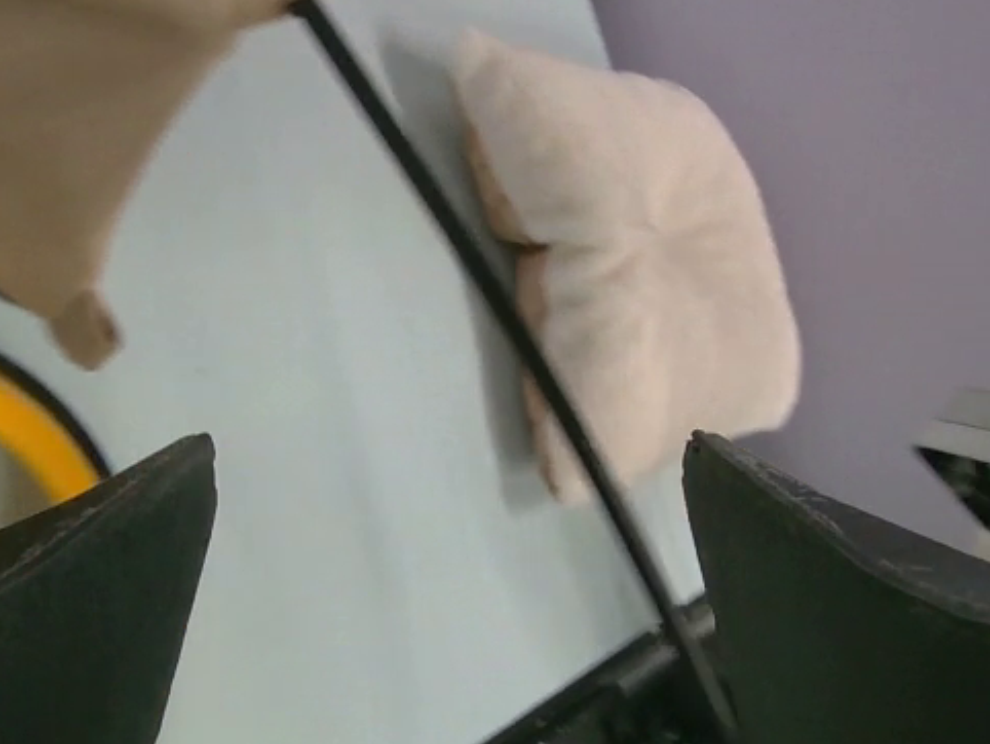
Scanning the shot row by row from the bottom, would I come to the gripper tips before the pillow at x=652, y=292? yes
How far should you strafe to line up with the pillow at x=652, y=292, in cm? right: 14.0 centimeters
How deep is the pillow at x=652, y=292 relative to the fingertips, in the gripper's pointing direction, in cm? 31.0 centimeters
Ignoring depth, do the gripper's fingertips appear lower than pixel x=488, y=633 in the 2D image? no
